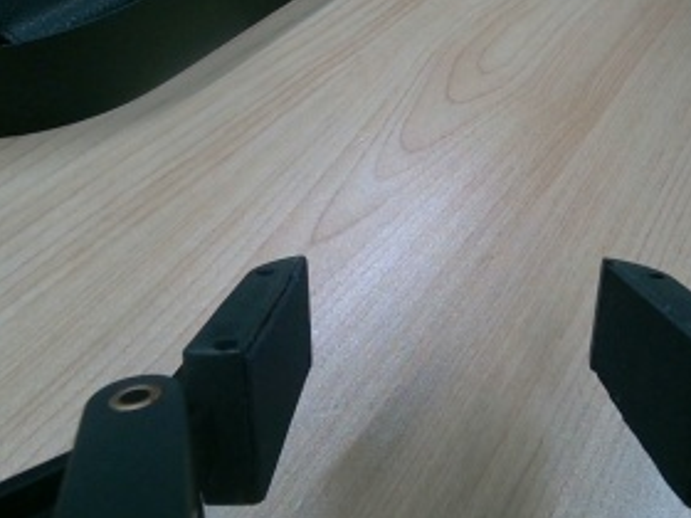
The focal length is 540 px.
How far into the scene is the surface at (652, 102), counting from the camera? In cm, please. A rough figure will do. approx. 18 cm
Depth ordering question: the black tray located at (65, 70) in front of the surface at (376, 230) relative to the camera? no
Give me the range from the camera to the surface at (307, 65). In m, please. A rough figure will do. approx. 0.21 m
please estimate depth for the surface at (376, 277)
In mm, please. approx. 148 mm
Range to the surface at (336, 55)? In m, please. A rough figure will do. approx. 0.21 m
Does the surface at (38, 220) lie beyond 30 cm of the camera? no
